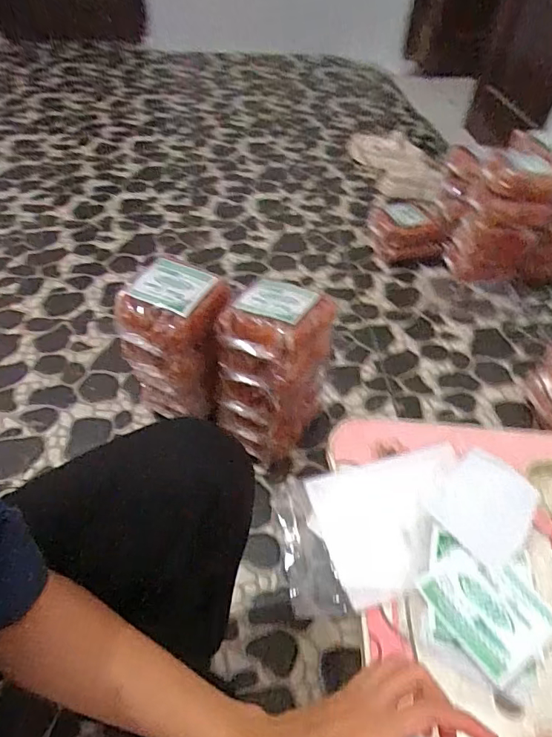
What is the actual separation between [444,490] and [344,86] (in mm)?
1704

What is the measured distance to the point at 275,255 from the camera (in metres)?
1.150

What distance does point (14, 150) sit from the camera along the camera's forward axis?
1.245m

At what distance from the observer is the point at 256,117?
148.8 cm

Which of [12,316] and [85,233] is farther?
[85,233]

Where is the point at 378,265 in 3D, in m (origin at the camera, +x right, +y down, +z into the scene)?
(0.258, -0.258, 1.164)

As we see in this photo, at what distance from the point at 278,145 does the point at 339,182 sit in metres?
0.232

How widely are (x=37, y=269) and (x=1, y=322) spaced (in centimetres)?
17.0

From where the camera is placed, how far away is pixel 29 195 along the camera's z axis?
1137mm

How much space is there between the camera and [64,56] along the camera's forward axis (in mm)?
1400

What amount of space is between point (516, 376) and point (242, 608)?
675 millimetres

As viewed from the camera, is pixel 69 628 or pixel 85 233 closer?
pixel 69 628

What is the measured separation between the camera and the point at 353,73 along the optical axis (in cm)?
165.8

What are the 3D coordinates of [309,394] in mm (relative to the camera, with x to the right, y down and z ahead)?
(55, 43, 755)

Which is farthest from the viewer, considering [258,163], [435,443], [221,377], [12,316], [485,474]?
[258,163]

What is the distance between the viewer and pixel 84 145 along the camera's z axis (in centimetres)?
127.5

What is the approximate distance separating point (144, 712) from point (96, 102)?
152.6cm

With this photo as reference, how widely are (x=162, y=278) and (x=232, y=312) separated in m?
0.110

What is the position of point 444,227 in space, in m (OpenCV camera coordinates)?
(0.415, -0.347, 1.142)

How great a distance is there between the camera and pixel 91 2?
1481 millimetres

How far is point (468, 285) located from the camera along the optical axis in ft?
3.613

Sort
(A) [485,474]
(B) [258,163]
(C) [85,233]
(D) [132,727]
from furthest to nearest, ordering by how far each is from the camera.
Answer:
(B) [258,163] > (C) [85,233] > (A) [485,474] > (D) [132,727]

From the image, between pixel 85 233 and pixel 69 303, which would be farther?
pixel 85 233
